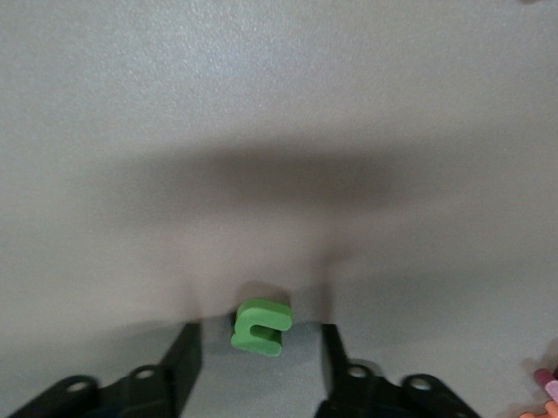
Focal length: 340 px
Q1. How far into the scene is the surface at (453, 300), counting from the camera, in m? Use a full sentence.
A1. The distance from the camera to the surface at (453, 300) is 0.157 m.

Q2. how far between the surface at (516, 51) and the surface at (453, 300)
(Unit: m) Use a full sentence.
A2. Going straight from the surface at (516, 51) to the surface at (453, 300) covers 0.107 m.

Q3. From this vantage point, how far off is the surface at (91, 171), in m? Use a full sentence.
A3. Seen from the camera, the surface at (91, 171) lies at a depth of 0.131 m.

Q4. The surface at (330, 123) — depth, in m? Use a full sentence.
A4. From where the picture was taken, the surface at (330, 123) is about 0.131 m away.

